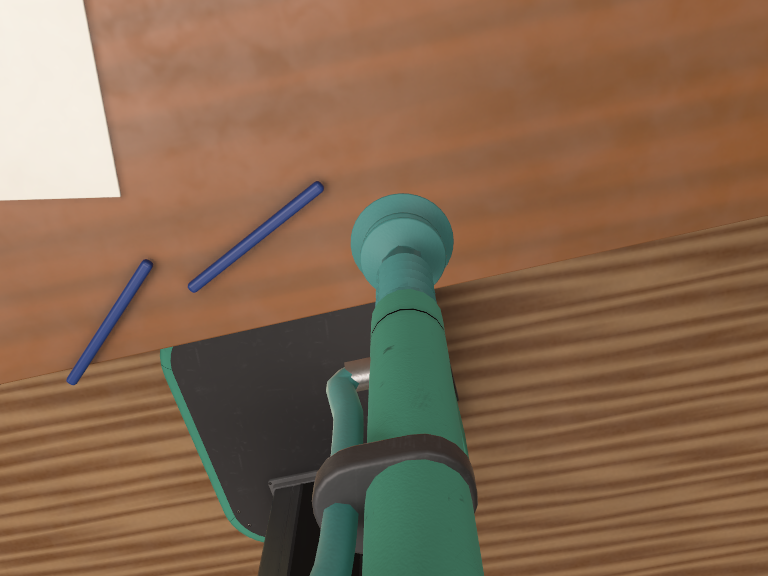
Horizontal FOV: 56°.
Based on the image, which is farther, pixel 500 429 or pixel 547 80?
pixel 500 429

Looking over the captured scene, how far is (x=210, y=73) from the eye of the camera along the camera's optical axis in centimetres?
58.8

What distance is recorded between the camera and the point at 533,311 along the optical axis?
59.93 inches

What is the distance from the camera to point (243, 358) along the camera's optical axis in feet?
4.158

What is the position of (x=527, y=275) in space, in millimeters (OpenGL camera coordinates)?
(295, 26, -1487)

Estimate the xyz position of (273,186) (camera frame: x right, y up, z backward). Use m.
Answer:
(-0.096, 0.088, -0.628)

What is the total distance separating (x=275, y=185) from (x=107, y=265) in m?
0.175

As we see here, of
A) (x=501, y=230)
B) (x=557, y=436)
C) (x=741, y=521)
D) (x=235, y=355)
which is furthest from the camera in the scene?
(x=741, y=521)

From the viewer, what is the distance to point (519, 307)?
1.518 metres

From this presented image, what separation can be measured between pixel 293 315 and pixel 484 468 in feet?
3.731

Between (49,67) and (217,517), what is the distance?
1395mm

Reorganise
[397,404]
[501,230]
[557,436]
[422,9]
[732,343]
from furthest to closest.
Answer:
1. [557,436]
2. [732,343]
3. [501,230]
4. [422,9]
5. [397,404]

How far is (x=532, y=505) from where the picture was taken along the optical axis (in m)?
1.745

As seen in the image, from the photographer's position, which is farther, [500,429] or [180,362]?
[500,429]

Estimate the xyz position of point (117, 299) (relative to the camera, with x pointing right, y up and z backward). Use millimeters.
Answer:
(-246, -11, -667)

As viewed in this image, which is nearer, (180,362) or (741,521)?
(180,362)

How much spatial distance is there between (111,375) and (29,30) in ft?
3.727

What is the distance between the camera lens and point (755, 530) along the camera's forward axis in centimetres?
178.0

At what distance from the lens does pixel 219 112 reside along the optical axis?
60.1 centimetres

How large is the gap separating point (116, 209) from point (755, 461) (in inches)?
62.97

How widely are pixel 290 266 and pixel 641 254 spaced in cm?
101.2

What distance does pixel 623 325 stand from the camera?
5.042ft

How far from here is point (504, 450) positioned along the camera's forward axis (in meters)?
1.675
